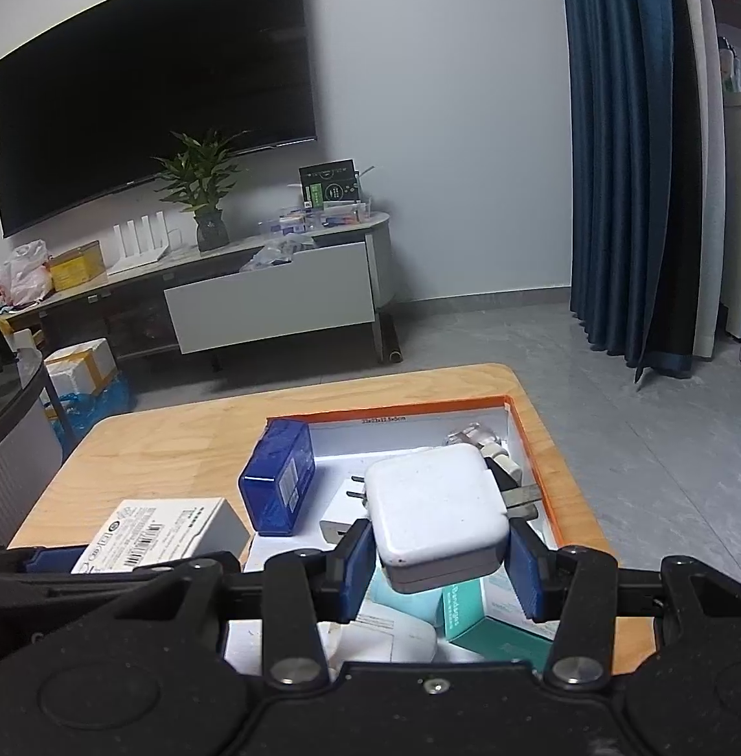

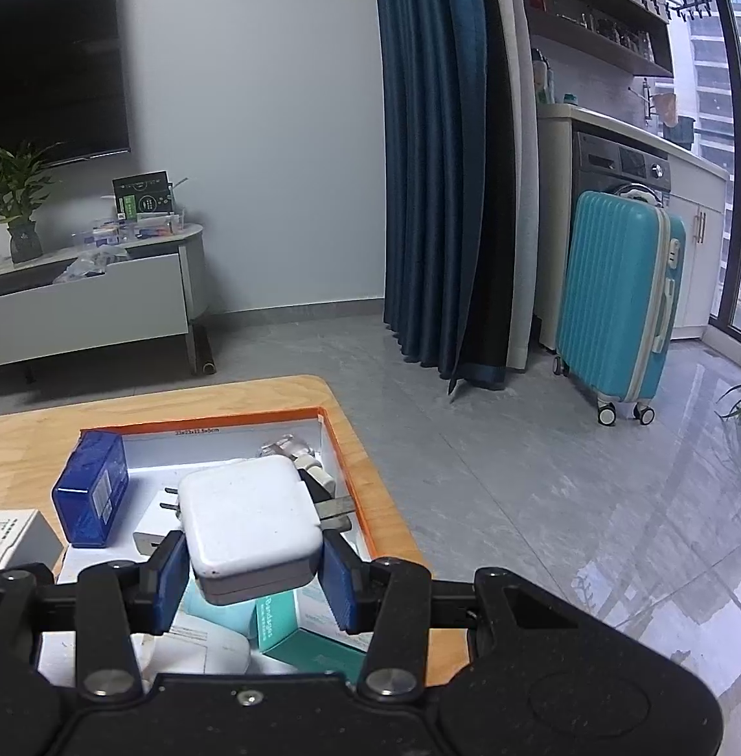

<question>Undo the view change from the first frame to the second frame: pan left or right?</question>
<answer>Left.</answer>
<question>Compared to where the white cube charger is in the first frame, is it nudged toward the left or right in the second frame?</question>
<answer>Left.</answer>
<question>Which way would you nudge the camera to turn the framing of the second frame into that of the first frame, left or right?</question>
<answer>Left.</answer>
